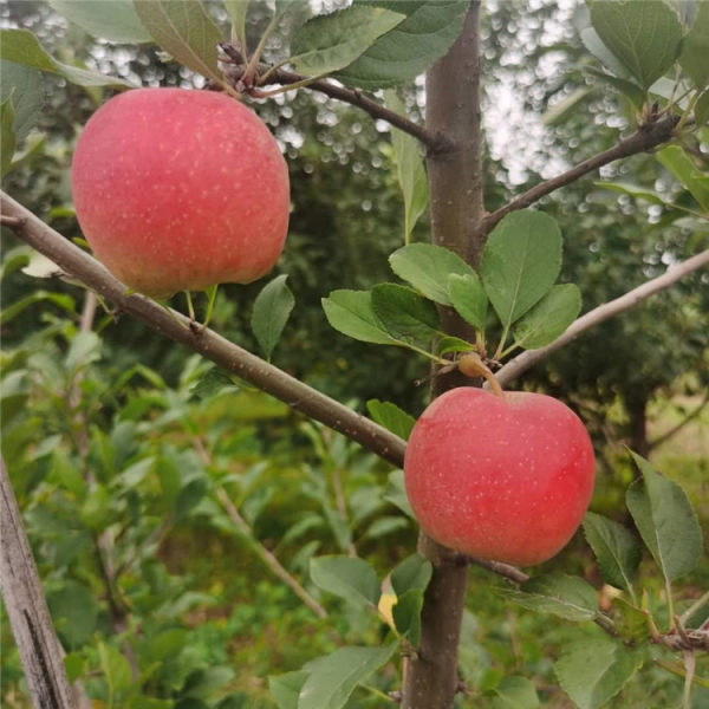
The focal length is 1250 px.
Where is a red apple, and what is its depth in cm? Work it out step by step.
Pixel: (180, 190)
Opposite edges: (80, 138), (281, 242)
Size in the image = √((281 − 80)² + (242 − 138)²) = 226 px
Real size ≈ 7.4 cm
Distance = focal length × real size / size in the image = 1250 × 7.4 / 226 = 40.9 cm
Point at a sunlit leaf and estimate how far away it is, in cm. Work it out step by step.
Pixel: (408, 169)
Opposite edges: (392, 91), (408, 242)
Size in the image = √((408 − 392)² + (242 − 91)²) = 152 px
Real size ≈ 6.6 cm
Distance = focal length × real size / size in the image = 1250 × 6.6 / 152 = 54.3 cm
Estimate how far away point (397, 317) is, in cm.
47.0
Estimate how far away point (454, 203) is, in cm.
52.7
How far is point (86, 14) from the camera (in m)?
0.423
